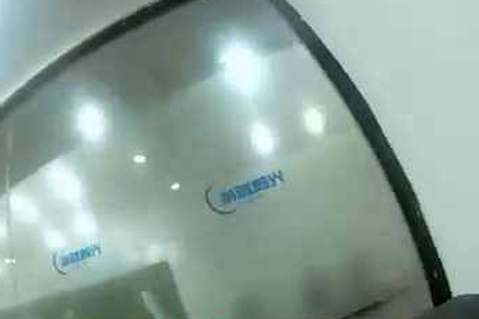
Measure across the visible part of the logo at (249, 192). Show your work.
Actual size ≈ 22.3 cm
Opposite edges: (207, 203), (278, 186)
Size in the image = √((278 - 207)² + (203 - 186)²) = 73 px
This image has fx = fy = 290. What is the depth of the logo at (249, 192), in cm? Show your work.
Depth = focal length × actual size / size in the image = 290 × 22.3 / 73 = 88.6 cm
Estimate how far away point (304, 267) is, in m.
0.786
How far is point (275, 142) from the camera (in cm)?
89.1
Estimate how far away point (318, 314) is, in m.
0.746
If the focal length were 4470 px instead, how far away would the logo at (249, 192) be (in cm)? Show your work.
Depth = focal length × actual size / size in the image = 4470 × 22.3 / 73 = 1365.5 cm
